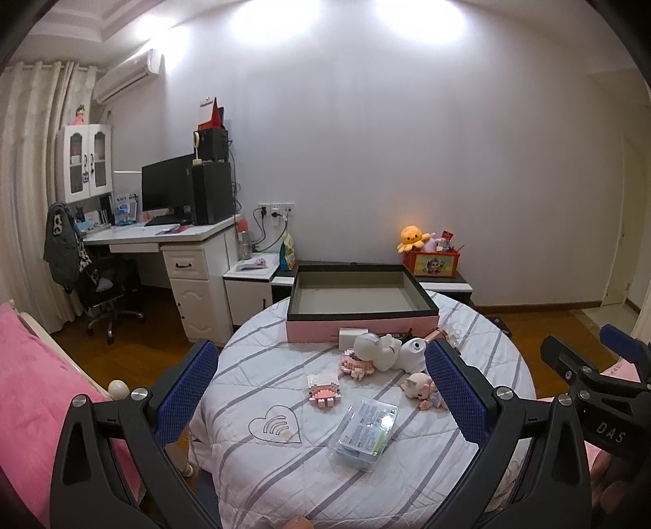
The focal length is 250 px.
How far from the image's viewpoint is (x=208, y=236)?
1250mm

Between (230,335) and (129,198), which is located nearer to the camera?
(230,335)

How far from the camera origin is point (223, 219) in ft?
4.818

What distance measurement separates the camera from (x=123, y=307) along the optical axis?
1541 millimetres

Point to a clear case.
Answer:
[364, 431]

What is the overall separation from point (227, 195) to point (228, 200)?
40 mm

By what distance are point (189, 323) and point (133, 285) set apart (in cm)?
67.8

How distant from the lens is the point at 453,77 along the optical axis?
113.4cm

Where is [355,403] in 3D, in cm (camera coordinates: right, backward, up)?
(4.9, -30.4, -18.6)

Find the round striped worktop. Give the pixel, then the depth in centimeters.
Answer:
(285, 468), 21.1 centimeters

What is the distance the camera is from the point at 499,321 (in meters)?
1.552

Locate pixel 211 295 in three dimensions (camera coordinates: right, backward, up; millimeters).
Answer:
(-598, -1293, -155)

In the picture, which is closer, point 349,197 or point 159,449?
point 159,449

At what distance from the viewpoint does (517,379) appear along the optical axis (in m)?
0.289

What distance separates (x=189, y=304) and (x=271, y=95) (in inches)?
55.83

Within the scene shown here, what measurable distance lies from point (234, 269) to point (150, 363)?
0.829 meters

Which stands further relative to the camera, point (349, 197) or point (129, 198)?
point (129, 198)

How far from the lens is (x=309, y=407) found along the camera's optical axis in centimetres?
29.9

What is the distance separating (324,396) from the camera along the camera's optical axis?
0.302 meters
